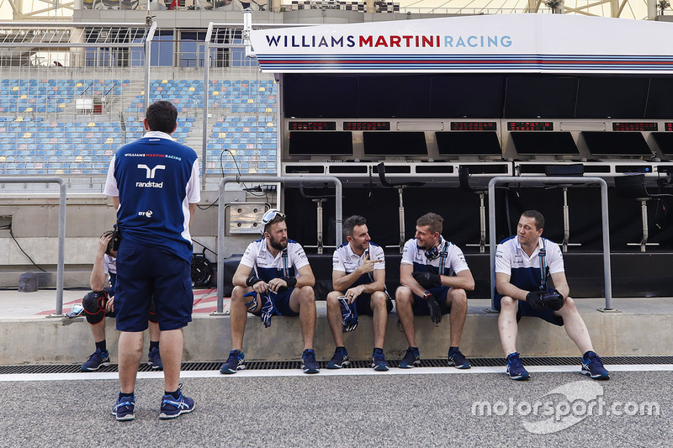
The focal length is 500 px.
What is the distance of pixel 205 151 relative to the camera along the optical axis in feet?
22.9

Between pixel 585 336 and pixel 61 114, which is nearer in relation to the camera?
pixel 585 336

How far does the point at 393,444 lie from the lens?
2266mm

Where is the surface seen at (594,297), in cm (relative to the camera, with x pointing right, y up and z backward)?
(272, -78, -531)

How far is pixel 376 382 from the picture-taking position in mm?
3266

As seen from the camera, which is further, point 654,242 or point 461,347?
point 654,242

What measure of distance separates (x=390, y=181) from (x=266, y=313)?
2968mm

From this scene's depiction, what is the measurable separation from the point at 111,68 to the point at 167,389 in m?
6.02

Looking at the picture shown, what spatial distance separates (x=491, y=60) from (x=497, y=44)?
7.7 inches

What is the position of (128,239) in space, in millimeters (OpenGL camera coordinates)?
(-1101, -84, -2658)

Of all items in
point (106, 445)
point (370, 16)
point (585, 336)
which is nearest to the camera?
point (106, 445)

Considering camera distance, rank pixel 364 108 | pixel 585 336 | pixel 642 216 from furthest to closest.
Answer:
pixel 364 108, pixel 642 216, pixel 585 336

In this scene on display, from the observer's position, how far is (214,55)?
729cm

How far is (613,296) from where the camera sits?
5.35 metres

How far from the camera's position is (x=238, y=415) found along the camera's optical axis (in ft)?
8.70

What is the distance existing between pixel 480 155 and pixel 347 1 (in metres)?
21.4

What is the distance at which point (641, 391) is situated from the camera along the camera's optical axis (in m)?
3.01

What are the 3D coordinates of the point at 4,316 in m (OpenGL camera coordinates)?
(-2.67, -0.74, -4.04)

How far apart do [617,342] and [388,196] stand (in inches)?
129

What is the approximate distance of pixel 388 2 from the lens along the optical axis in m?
26.5

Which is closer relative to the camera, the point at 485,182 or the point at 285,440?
the point at 285,440

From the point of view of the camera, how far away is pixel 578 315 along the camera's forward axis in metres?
3.62

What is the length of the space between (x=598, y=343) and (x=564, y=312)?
2.00ft
